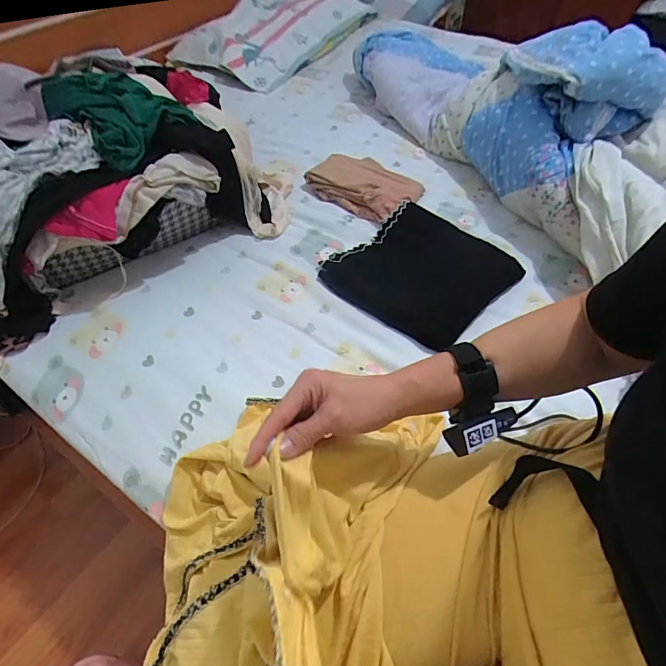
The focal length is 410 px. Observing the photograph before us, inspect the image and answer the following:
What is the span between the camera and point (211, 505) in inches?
21.31

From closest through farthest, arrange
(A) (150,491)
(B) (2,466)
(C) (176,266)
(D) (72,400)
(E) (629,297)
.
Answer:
(E) (629,297)
(A) (150,491)
(D) (72,400)
(C) (176,266)
(B) (2,466)

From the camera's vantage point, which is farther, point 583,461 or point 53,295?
point 53,295

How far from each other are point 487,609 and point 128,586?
813 millimetres

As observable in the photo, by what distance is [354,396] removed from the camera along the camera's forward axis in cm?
36.9

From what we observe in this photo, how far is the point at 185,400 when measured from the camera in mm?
629

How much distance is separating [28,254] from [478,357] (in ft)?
2.256

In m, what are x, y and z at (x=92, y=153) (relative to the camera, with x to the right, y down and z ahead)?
(-0.405, -0.302, 0.698)

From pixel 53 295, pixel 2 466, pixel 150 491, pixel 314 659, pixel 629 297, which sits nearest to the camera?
pixel 314 659

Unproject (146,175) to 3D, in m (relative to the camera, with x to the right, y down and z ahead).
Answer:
(-0.312, -0.264, 0.694)

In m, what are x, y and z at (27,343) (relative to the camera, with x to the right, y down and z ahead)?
(-0.526, 0.019, 0.714)

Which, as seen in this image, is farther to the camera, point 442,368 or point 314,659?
point 442,368

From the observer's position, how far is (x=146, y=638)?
813mm

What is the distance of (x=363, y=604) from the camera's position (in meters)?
0.373

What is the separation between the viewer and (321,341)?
694 millimetres

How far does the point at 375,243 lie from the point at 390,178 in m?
0.208

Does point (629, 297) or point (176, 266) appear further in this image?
point (176, 266)

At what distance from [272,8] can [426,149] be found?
93.4 centimetres

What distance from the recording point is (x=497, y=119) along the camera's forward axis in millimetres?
853

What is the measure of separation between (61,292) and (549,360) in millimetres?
799

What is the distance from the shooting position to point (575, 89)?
0.696 metres

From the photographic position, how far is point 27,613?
92.0 cm

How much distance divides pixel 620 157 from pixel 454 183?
322 mm
